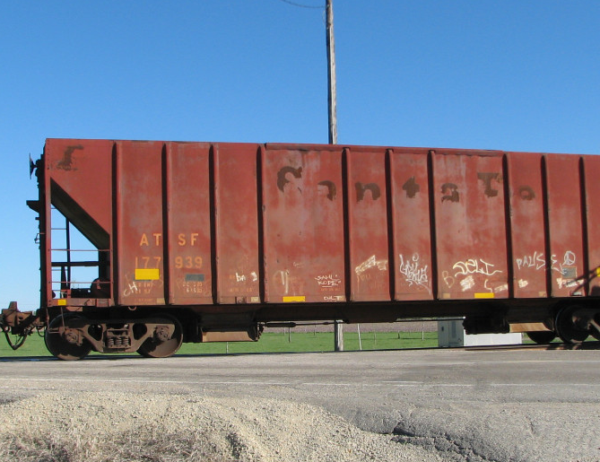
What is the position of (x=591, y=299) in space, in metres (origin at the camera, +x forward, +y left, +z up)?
(13.77, -6.28, -1.47)

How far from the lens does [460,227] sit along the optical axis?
13254mm

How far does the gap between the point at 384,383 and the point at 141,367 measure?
4154 millimetres

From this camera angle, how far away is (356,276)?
12763 mm

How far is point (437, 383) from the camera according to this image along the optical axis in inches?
329

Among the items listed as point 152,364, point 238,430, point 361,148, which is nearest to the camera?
point 238,430

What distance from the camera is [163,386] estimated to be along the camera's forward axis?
798 cm

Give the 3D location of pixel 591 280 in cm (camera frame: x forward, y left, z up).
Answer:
(1355, -617, -104)

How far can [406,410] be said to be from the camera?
264 inches

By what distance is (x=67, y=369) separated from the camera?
10.3 m

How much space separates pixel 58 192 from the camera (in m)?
12.2

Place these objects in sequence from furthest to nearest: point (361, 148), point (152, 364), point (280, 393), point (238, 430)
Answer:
point (361, 148) → point (152, 364) → point (280, 393) → point (238, 430)

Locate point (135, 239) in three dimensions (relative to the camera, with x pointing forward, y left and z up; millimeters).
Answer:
(12204, 3069, -175)

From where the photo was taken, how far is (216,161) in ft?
41.2

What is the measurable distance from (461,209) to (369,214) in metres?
1.99

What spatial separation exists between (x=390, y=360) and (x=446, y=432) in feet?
17.7

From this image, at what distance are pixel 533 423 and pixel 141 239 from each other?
8204mm

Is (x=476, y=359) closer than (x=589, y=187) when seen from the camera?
Yes

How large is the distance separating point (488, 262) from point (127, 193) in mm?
7293

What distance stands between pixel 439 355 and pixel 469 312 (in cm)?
191

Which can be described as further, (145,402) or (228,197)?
(228,197)

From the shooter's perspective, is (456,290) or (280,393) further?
(456,290)

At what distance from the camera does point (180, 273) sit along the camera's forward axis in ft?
40.1
